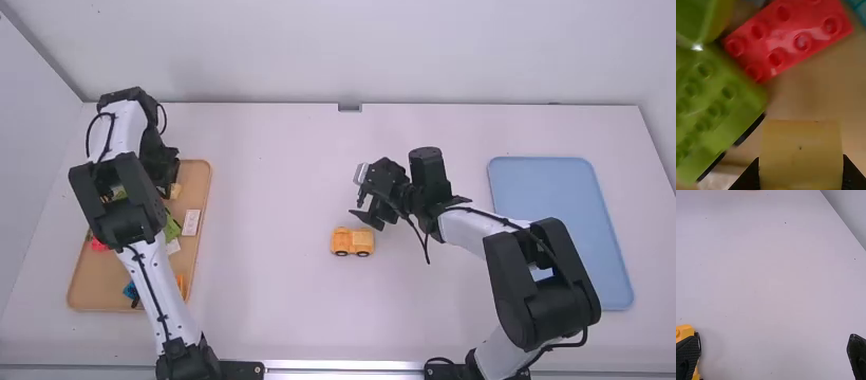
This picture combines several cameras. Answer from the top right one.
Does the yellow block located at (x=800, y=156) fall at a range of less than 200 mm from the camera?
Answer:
Yes.
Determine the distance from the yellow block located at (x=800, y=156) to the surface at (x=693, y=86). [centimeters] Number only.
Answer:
7
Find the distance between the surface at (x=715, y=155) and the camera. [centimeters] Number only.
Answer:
13
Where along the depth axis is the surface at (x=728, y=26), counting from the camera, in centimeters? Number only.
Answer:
12
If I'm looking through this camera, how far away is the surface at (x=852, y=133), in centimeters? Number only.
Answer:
12
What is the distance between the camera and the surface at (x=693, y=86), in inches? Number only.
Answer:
4
